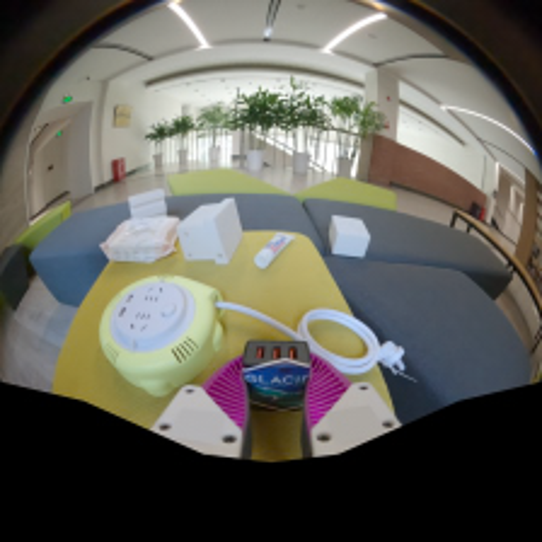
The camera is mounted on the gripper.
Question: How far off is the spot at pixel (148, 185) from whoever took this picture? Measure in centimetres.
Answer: Approx. 300.8cm.

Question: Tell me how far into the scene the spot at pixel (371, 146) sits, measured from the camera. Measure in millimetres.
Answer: Approx. 3603mm.

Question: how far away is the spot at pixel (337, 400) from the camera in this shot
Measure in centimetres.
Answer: Approx. 8.4cm.

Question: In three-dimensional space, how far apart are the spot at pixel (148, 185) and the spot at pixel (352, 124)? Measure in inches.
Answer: Approx. 159.2in.

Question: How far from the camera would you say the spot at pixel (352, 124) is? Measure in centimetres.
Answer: Approx. 327.8cm.

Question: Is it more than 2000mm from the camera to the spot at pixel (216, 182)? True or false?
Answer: False.

